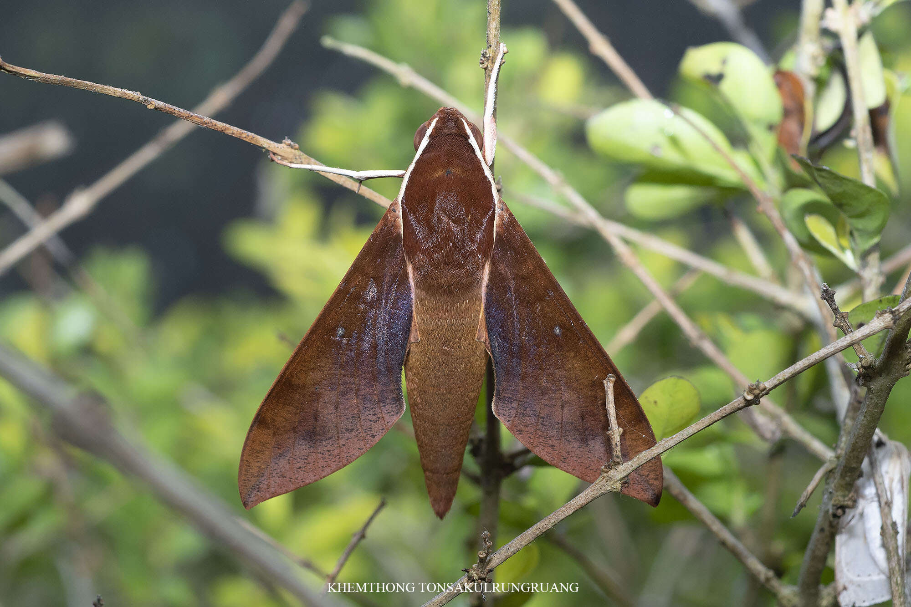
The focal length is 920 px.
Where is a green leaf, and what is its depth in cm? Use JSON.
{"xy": [665, 143], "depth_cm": 11.4}
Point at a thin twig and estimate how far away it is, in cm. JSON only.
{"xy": [618, 249], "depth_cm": 11.6}
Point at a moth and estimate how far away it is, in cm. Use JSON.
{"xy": [442, 344], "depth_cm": 10.8}
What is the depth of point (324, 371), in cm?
10.7
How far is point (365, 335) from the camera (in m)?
0.108
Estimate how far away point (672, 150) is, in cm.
11.5
